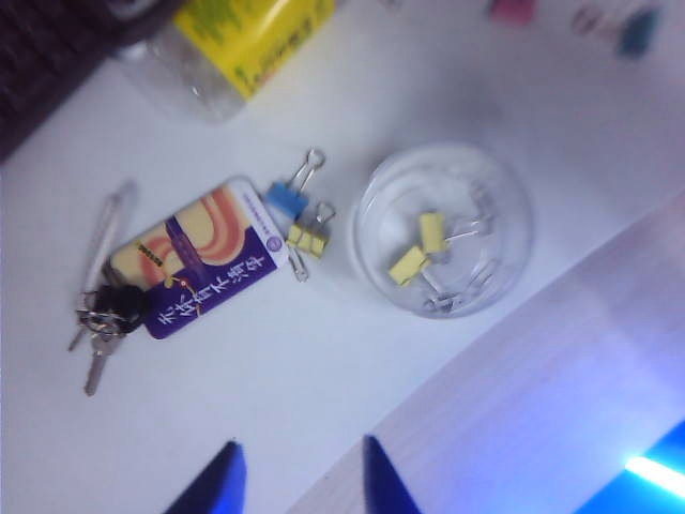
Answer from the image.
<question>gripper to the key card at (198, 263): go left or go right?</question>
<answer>Left.</answer>
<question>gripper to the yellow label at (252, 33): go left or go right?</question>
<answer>Left.</answer>
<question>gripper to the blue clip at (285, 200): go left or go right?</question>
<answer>Left.</answer>
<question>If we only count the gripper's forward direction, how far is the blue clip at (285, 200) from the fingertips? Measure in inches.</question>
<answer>9.5 inches.</answer>
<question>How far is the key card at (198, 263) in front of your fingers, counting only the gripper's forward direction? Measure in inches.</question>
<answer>8.8 inches.</answer>
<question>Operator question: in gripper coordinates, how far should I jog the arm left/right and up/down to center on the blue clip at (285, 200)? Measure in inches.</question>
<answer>1.5 inches left, then 1.8 inches down.</answer>
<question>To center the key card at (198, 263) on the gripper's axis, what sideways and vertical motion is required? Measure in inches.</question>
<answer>3.8 inches left, then 3.4 inches down.</answer>
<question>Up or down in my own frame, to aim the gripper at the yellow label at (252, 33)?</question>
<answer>Up.</answer>
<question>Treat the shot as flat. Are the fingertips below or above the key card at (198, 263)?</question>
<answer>Below.</answer>
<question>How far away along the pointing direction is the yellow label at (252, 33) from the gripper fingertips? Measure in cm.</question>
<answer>25.0 centimeters.</answer>
